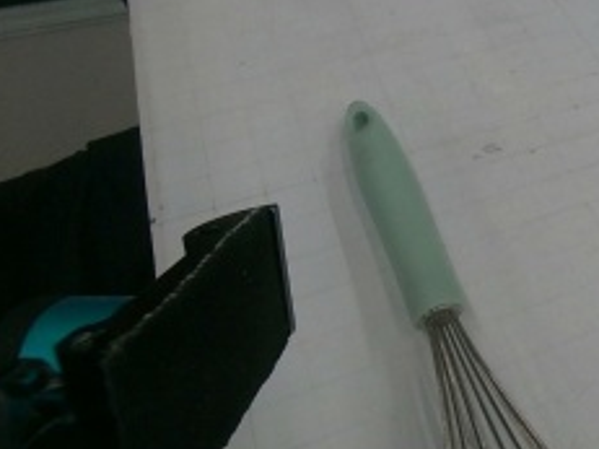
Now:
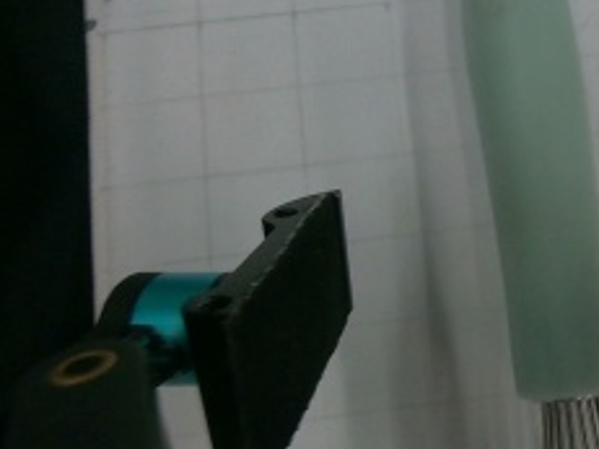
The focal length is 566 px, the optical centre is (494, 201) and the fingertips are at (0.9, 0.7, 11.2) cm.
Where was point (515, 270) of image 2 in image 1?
[398, 265]
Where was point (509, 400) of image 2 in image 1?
[414, 351]
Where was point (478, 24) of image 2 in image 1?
[362, 169]
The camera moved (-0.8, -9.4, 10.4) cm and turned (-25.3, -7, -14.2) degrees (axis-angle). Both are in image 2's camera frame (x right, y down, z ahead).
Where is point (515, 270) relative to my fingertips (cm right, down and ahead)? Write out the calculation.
Same point in image 1: (398, 265)
Lens distortion: small
Without the rotation = (398, 265) rotated by (25.3, 7, 14.2) degrees = (484, -8)
Parallax in y = -8 − 270 = -278 px
Pixels from centre = -8 − 201 = -209 px
Depth = (focal length × move down − pixels from centre × move ahead) / parallax = (566 × (-9.4) − (-209) × 10.4) / (-278) = (-5320.4 − (-2173.6)) / (-278) = -3146.8 / (-278) = 11.3 cm
Right of the camera = (x − centre x) × depth / focal length = (515 − 494) × 11.3 / 566 = 0.4 cm
Down from the camera = (y − centre y) × depth / focal length = (270 − 201) × 11.3 / 566 = 1.4 cm
Offset = (right, down, depth) − fingertips = (0.4, 1.4, 11.3) − (0.9, 0.7, 11.2) = (-0.5, 0.7, 0.1) cm
Between the fingers? yes
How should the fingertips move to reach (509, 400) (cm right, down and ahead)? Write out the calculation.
Same point in image 1: (414, 351)
Lens distortion: small
Without the rotation = (414, 351) rotated by (25.3, 7, 14.2) degrees = (482, 83)
Parallax in y = 83 − 400 = -317 px
Pixels from centre = 83 − 201 = -118 px
Depth = (focal length × move down − pixels from centre × move ahead) / parallax = (566 × (-9.4) − (-118) × 10.4) / (-317) = (-5320.4 − (-1227.2)) / (-317) = -4093.2 / (-317) = 12.9 cm
Right of the camera = (x − centre x) × depth / focal length = (509 − 494) × 12.9 / 566 = 0.3 cm
Down from the camera = (y − centre y) × depth / focal length = (400 − 201) × 12.9 / 566 = 4.5 cm
Offset = (right, down, depth) − fingertips = (0.3, 4.5, 12.9) − (0.9, 0.7, 11.2) = (-0.6, 3.8, 1.7) cm
Between the fingers? no
